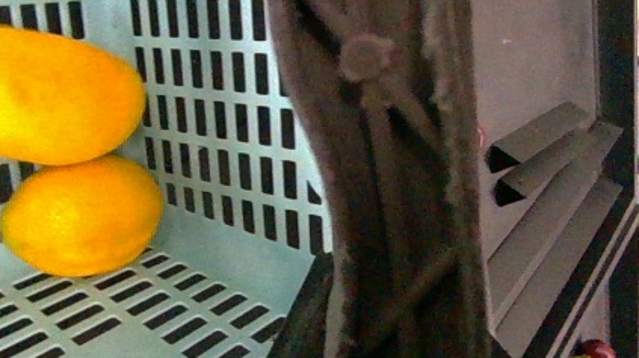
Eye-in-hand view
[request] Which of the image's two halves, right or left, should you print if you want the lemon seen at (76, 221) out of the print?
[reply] right
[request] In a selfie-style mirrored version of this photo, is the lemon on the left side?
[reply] no
